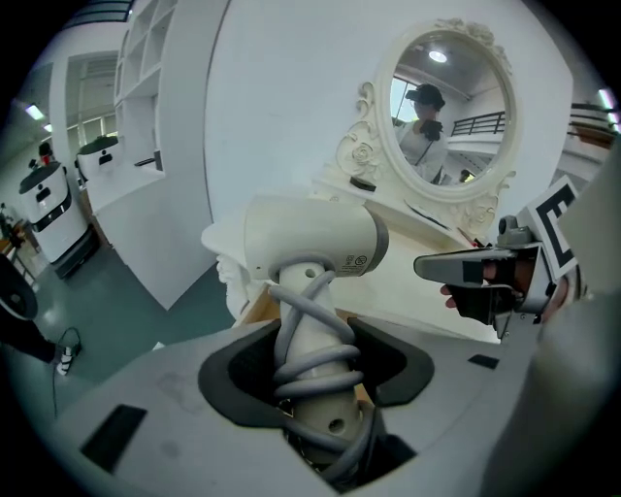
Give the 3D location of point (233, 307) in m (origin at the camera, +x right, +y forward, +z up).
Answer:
(-0.252, 0.412, -0.187)

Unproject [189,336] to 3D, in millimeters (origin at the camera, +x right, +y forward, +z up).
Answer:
(-734, 639, -524)

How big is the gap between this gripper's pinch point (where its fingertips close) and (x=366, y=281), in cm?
17.7

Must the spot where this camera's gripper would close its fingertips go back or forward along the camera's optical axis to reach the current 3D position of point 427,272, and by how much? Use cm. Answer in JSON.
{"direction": "forward", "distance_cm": 3.0}

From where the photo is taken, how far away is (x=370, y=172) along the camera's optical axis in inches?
17.47

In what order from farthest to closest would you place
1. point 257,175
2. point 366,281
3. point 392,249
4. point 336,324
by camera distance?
point 257,175 > point 392,249 > point 366,281 > point 336,324

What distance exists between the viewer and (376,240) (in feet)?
0.40

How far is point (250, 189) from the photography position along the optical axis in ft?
2.14

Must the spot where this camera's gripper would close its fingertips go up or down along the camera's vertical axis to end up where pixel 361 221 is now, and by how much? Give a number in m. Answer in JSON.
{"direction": "up", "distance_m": 0.076}

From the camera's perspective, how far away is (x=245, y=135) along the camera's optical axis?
50.5 centimetres

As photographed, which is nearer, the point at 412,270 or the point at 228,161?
the point at 412,270

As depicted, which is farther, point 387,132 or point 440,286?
point 387,132

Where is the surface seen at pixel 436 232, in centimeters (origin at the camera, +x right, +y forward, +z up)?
(47.0, 46.6, 6.1)

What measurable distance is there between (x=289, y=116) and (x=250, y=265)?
0.58 meters

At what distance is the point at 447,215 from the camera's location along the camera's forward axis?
1.379 ft

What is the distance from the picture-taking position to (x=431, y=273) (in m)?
0.14

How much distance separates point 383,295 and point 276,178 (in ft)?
1.91

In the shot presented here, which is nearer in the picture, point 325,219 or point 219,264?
point 325,219

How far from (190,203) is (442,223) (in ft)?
3.76

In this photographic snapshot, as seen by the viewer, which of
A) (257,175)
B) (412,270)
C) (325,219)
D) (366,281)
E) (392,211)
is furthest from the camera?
(257,175)

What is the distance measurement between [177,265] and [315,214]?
1.03m

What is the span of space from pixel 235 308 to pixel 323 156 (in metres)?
0.59

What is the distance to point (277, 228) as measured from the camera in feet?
0.34

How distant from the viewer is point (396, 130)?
0.36 metres

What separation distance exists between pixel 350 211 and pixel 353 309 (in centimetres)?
16.5

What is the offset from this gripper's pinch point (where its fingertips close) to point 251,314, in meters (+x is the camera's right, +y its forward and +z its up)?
(-0.114, 0.119, -0.060)

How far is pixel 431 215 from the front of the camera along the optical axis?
1.269ft
